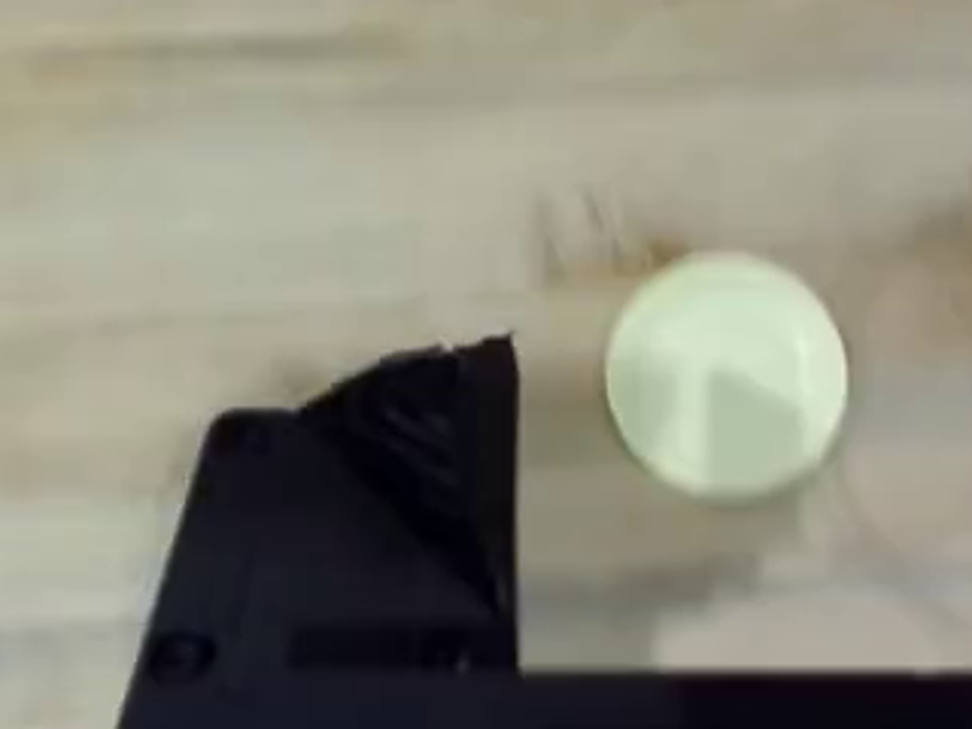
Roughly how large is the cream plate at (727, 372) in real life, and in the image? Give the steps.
True size ≈ 11.7 cm
Opposite edges: (724, 253), (724, 499)
Size in the image = 499 - 253 = 246 px
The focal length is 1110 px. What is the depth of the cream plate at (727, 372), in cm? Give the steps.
Distance from the camera = focal length * true size / size in the image = 1110 * 11.7 / 246 = 52.8 cm
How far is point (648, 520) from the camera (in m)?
0.52
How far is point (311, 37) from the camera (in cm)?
54.6
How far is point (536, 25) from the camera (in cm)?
55.3
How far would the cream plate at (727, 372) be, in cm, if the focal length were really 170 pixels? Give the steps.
Distance from the camera = focal length * true size / size in the image = 170 * 11.7 / 246 = 8.1 cm
